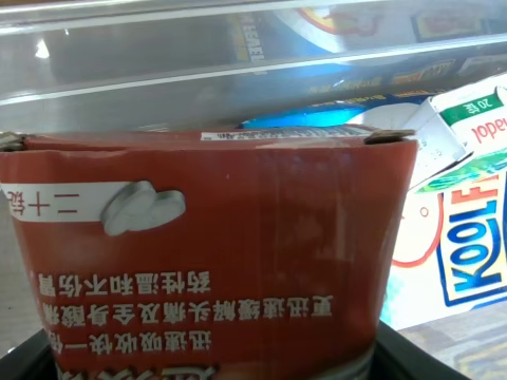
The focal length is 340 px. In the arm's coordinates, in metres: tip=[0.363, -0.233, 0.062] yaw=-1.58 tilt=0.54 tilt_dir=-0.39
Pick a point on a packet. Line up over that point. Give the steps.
Packet: pixel (206, 238)
Where the gripper would land: (205, 311)
Gap right in the picture: about -0.008 m
Gap up in the picture: about 0.025 m
Picture right, in the arm's axes = (cos(yaw), sin(yaw)) = (cos(-1.58), sin(-1.58)) = (-0.009, -1.000)
Picture up, in the arm's axes = (-sin(yaw), cos(yaw)) = (1.000, -0.009)
Move = gap right * picture right + gap up * picture up = -0.008 * (-0.009, -1.000) + 0.025 * (1.000, -0.009) = (0.025, 0.008) m
Target = tip + move = (0.363, -0.233) + (0.025, 0.008) = (0.388, -0.225) m
Distance to move = sqrt(0.025^2 + 0.008^2) = 0.026 m
Lined up before moving (within 0.02 m)? 0.026 >= 0.02, so no
